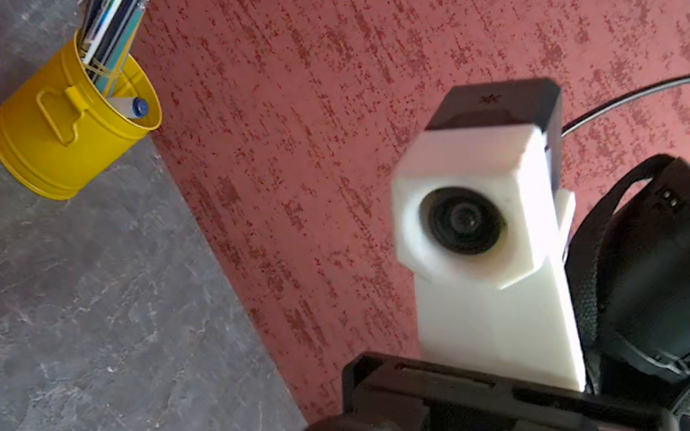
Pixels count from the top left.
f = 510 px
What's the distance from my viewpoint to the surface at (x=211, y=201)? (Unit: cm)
Depth: 76.4 cm.

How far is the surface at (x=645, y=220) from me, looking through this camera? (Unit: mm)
It's 198 mm away.

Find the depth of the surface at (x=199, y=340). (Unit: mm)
The camera is 567 mm from the surface at (x=199, y=340).

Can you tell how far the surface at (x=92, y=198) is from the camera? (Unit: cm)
The camera is 52.9 cm from the surface at (x=92, y=198).

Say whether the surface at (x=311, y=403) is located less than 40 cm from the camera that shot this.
nope

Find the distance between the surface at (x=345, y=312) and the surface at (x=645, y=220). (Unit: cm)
Approximately 56.8 cm.

